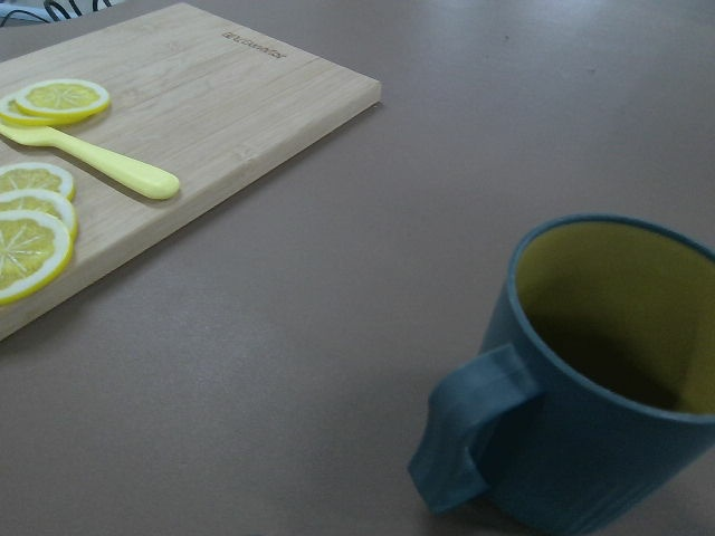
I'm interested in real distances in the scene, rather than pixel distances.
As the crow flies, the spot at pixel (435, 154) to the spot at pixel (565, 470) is 25.8 centimeters.
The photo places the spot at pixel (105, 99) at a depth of 35.5 centimeters.
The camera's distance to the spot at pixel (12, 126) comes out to 32.9 centimeters.
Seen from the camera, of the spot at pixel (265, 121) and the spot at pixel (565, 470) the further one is the spot at pixel (265, 121).
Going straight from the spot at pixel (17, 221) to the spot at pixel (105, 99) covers 13.0 centimeters.
